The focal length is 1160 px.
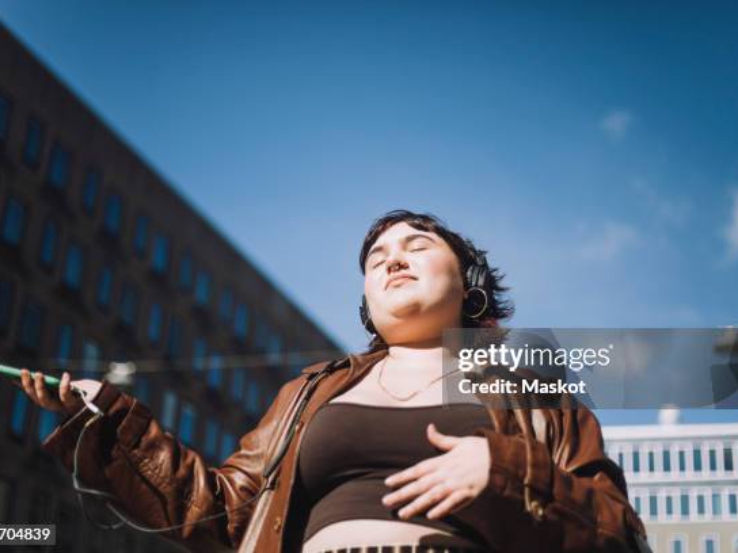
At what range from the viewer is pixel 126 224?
133ft

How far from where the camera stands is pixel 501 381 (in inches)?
156

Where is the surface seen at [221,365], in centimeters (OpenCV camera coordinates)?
(-584, 352, 4590)

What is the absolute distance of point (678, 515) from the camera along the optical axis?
14.1 ft

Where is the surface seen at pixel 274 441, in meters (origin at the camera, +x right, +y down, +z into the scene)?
(-0.33, 0.58, 4.08)

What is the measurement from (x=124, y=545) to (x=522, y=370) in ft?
118

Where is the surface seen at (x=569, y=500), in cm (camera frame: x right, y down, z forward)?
(57, 64, 329)

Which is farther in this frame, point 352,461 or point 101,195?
point 101,195

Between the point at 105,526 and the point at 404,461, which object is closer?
the point at 404,461

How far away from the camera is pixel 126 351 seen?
40021 mm

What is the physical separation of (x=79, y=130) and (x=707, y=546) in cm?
3590

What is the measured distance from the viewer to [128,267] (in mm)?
40740

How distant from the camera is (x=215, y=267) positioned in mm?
47024

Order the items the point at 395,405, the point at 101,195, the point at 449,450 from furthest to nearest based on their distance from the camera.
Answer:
1. the point at 101,195
2. the point at 395,405
3. the point at 449,450

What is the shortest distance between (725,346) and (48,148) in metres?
34.0

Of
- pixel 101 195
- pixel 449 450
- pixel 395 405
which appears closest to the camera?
pixel 449 450

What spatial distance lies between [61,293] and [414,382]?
3372 cm

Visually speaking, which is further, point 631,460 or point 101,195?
point 101,195

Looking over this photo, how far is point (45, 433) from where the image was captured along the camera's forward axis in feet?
113

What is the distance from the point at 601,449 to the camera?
3.77 meters

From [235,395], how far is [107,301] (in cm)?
951

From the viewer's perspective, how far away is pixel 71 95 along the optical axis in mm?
37333

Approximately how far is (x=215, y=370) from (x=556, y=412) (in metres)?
42.5
